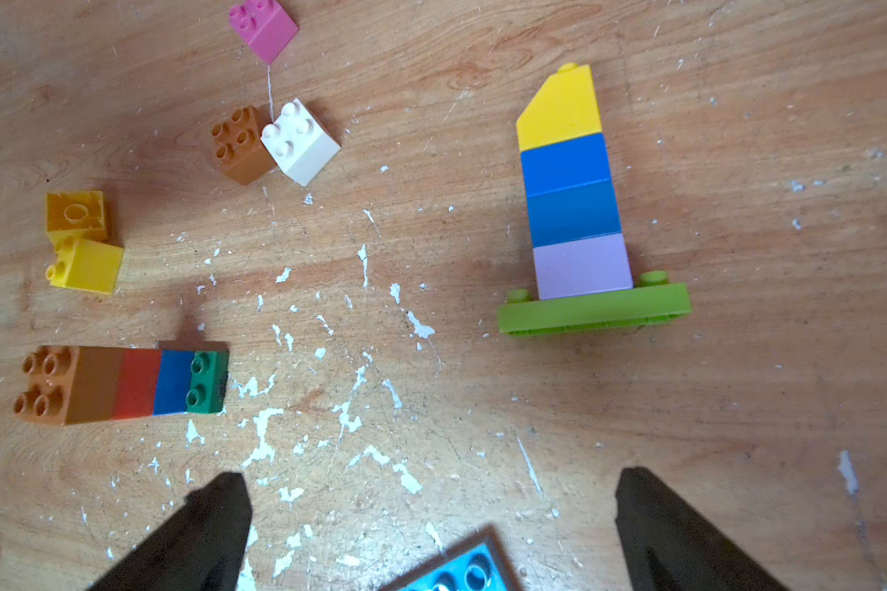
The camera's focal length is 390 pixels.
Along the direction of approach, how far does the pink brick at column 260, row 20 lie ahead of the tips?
230 millimetres
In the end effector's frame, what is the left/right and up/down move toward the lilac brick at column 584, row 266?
55 millimetres right, then 24 millimetres up
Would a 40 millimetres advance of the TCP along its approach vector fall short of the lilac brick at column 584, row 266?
yes
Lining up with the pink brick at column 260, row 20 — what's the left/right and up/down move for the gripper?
114 millimetres left, then 109 millimetres up
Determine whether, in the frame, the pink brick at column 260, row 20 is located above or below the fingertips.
above
